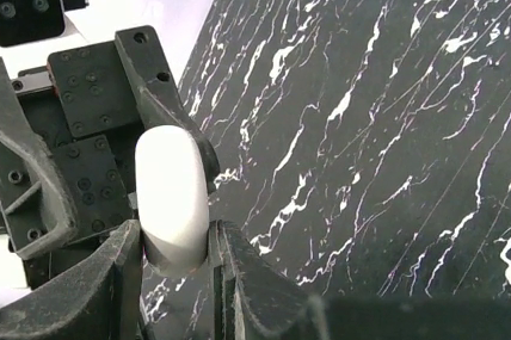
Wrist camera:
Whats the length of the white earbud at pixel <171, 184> 4.7 cm
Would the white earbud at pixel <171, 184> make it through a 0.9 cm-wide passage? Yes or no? no
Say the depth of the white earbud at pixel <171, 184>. 14.2 cm
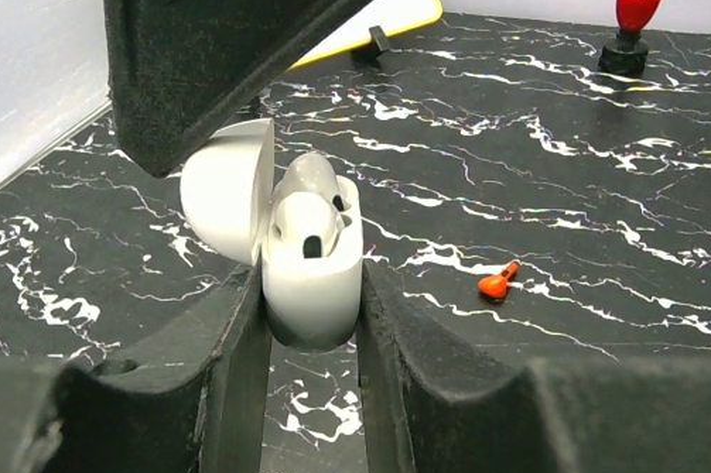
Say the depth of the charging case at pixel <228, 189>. 10.6 cm
